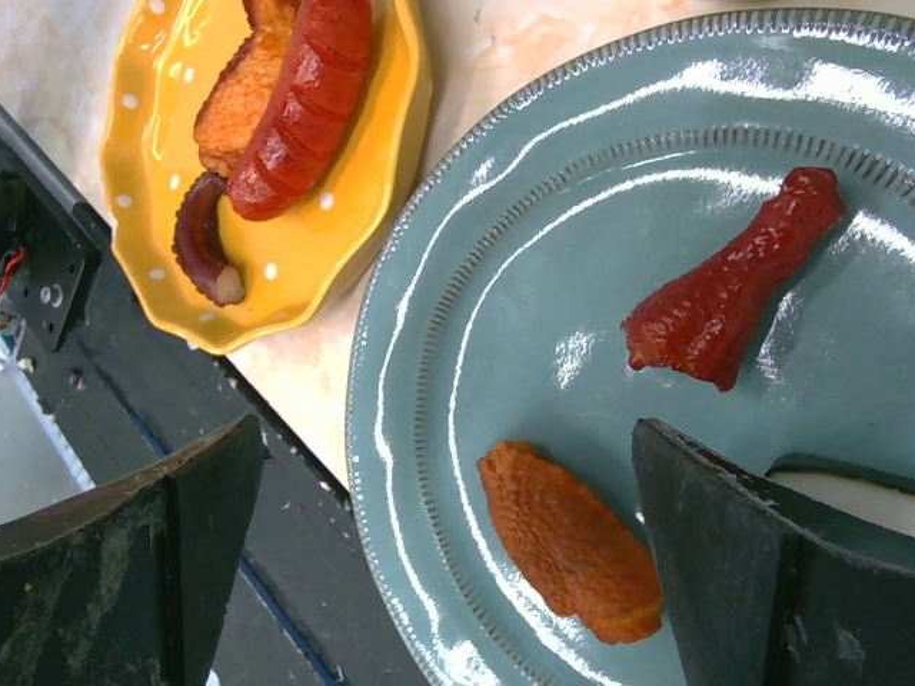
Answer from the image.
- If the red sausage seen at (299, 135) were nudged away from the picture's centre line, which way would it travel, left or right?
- left
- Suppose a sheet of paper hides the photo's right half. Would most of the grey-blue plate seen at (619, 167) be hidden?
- yes
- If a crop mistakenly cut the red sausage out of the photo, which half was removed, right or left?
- left
